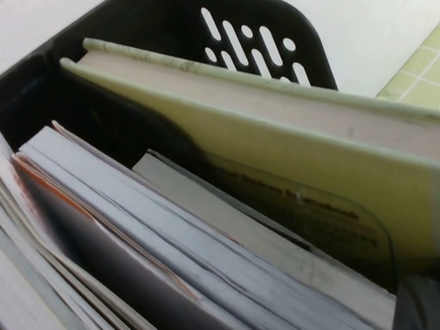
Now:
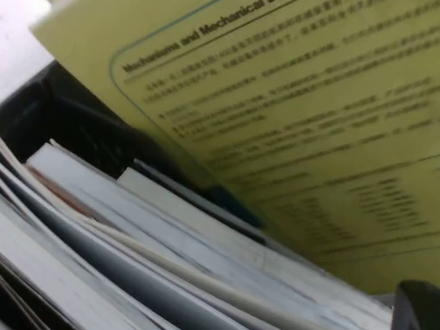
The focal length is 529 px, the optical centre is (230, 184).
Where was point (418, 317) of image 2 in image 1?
on the gripper
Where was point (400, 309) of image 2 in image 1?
on the gripper
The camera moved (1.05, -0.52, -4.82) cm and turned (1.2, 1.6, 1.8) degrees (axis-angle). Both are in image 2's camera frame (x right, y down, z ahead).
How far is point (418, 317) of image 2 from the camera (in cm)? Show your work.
In image 1: it moves with the camera, so can't triangulate
Depth: about 9.7 cm
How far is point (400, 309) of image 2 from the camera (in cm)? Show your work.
In image 1: it moves with the camera, so can't triangulate
Depth: about 11.1 cm
